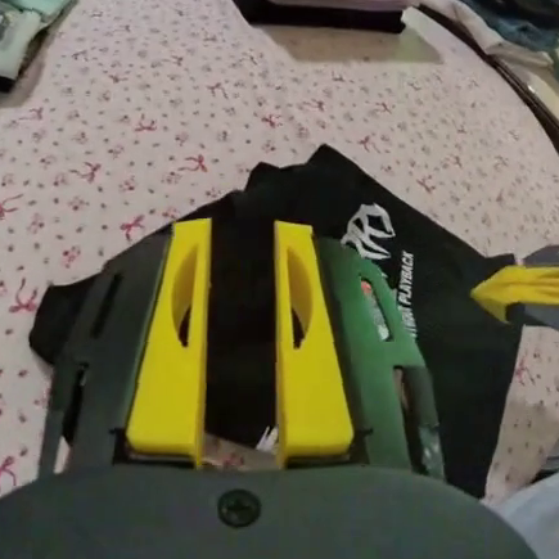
### Determine the distance from pixel (287, 135) to pixel (517, 150). Use metres. A rough figure will do.
0.49 m

### Determine the distance from pixel (49, 363) to pixel (48, 108). Use metres. A rough figure will do.
0.35 m

### Determine the distance from pixel (455, 392) to pixel (500, 44). Use metres. A rough figure will do.
0.93 m

### What depth does the camera see pixel (48, 108) at? Use metres. A rough figure will do.
0.39 m

